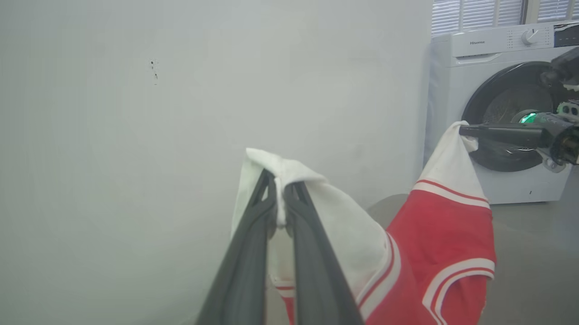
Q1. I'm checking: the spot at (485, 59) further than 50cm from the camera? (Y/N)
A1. Y

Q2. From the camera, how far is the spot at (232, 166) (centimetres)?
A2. 59.4cm

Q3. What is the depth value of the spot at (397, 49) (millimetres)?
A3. 738mm

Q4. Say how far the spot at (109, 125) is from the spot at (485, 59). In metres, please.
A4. 1.076m

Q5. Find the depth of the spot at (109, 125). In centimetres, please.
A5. 44.7cm

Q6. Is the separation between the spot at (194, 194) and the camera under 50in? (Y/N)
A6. Y

